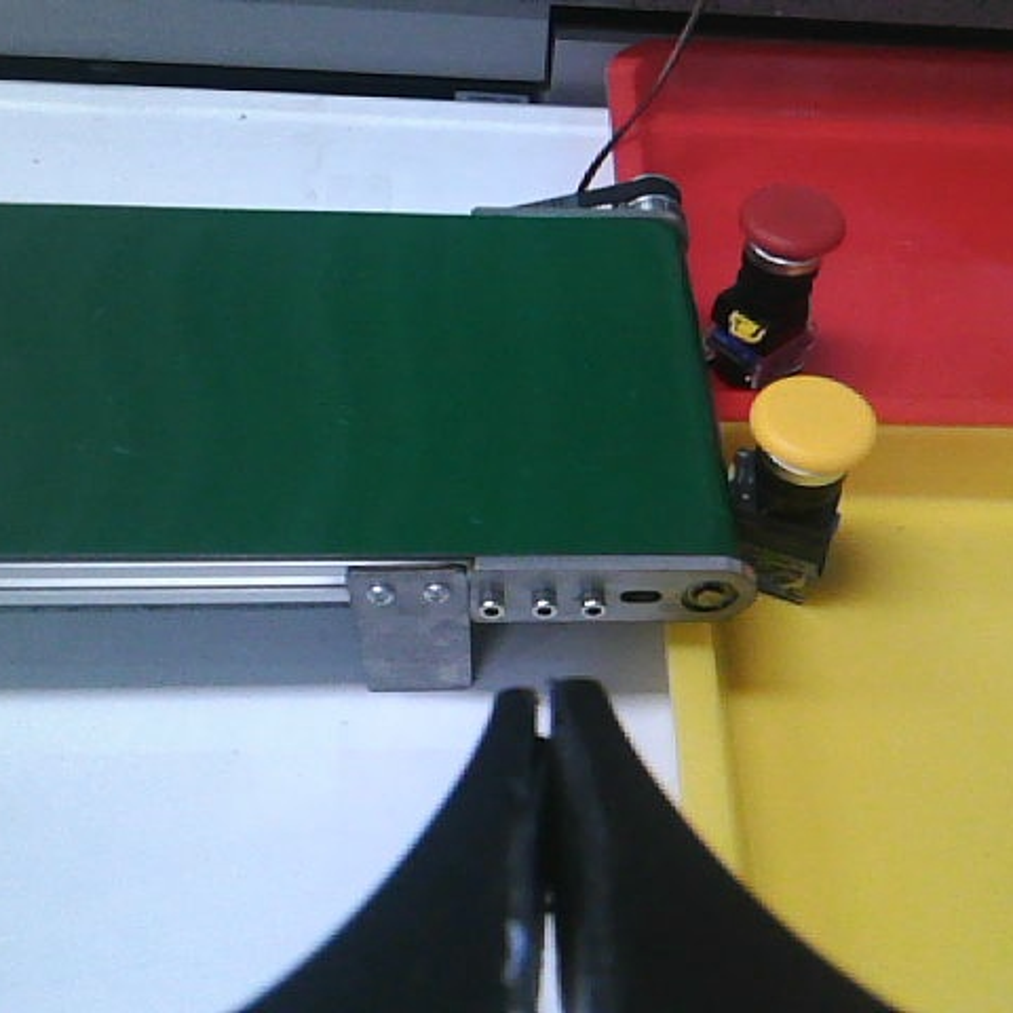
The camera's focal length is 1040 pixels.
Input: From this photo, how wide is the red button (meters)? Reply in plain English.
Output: The true width of the red button is 0.037 meters.
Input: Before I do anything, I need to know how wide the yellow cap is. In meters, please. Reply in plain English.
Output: The estimated width of the yellow cap is 0.037 meters.
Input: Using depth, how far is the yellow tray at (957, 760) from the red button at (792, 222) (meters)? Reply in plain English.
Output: Straight-line distance, the yellow tray at (957, 760) to the red button at (792, 222): 0.189 meters.
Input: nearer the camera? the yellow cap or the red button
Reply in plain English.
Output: Of the yellow cap and the red button, the shallower in depth is the yellow cap.
